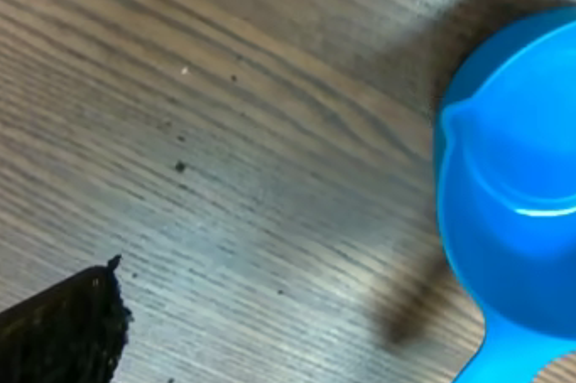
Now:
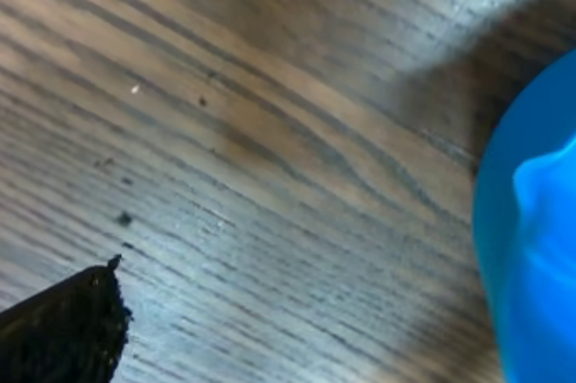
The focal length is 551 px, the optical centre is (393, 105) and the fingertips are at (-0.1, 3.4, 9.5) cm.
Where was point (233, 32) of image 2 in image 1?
[255, 27]
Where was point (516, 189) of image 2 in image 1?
[443, 129]
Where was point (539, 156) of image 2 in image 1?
[457, 102]
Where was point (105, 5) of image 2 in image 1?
[161, 11]
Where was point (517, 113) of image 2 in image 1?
[459, 78]
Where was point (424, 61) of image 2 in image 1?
[395, 43]
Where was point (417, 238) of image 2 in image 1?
[396, 175]
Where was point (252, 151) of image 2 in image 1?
[271, 113]
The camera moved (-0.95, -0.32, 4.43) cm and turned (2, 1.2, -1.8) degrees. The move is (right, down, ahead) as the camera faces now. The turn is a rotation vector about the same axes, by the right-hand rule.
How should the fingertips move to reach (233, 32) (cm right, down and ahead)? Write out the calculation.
Match in image 1: (255, 27)
Lens distortion: small, but the shift is too small to rely on once the turn is undone
Depth by eye ≈ 11.9 cm
Right of the camera = (x - centre x) * depth / focal length = (233 - 393) * 11.9 / 551 = -3.5 cm
Down from the camera = (y - centre y) * depth / focal length = (32 - 105) * 11.9 / 551 = -1.6 cm
From the fingertips = (right, down, depth) - fingertips = (-3.5, -1.6, 11.9) - (-0.1, 3.4, 9.5) = (-3.4, -5.0, 2.4) cm
Between the fingers? no
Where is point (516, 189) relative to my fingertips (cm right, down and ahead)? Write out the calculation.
Match in image 1: (443, 129)
Lens distortion: small
With the camera's turn undone = (443, 129) rotated by (-2, -1.2, 1.8) degrees = (430, 150)
Disparity in x = 430 - 516 = -86 px
Pixels from centre = 430 - 393 = 37 px
Depth = (focal length * move right - pixels from centre * move ahead) / disparity = (551 * (-0.95) - 37 * 4.43) / (-86) = (-523.45 - 163.91) / (-86) = -687.36 / (-86) = 8.0 cm
Right of the camera = (x - centre x) * depth / focal length = (516 - 393) * 8.0 / 551 = 1.8 cm
Down from the camera = (y - centre y) * depth / focal length = (189 - 105) * 8.0 / 551 = 1.2 cm
From the fingertips = (right, down, depth) - fingertips = (1.8, 1.2, 8.0) - (-0.1, 3.4, 9.5) = (1.9, -2.2, -1.5) cm
Between the fingers? no
